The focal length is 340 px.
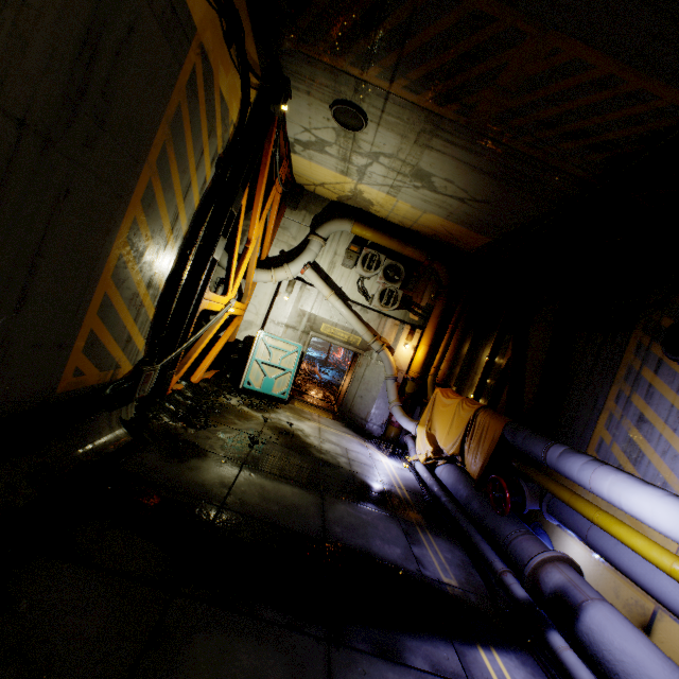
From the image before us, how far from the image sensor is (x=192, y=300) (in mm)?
6746

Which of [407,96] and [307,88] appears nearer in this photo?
[407,96]

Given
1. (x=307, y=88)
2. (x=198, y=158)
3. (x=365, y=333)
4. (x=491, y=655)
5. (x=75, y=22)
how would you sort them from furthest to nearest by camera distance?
(x=365, y=333) → (x=307, y=88) → (x=198, y=158) → (x=491, y=655) → (x=75, y=22)

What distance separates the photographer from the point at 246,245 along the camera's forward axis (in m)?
9.34

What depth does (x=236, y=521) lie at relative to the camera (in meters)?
4.42

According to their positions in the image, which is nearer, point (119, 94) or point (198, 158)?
point (119, 94)

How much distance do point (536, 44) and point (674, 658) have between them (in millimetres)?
7980

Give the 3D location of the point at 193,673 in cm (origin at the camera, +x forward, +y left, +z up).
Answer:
(252, 108, -247)

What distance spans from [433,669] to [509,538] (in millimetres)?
3224

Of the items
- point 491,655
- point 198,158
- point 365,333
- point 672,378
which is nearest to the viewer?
point 491,655

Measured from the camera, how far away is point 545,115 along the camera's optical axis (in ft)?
17.5

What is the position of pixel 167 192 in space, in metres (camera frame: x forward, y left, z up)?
(4.47, 2.27, 1.94)

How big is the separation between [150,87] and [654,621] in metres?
8.96

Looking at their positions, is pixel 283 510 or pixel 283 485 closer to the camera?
pixel 283 510

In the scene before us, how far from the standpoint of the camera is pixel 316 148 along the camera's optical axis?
29.2ft

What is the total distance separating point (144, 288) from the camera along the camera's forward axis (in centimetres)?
483

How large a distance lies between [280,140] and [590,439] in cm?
975

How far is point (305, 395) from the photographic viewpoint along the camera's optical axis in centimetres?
1370

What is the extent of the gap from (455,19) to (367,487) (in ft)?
25.8

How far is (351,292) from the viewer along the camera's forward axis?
39.8 feet

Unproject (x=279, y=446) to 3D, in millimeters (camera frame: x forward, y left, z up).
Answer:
(7555, 1334, -2373)

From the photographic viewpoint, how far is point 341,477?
7129mm

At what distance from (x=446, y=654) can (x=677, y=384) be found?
5.32 m
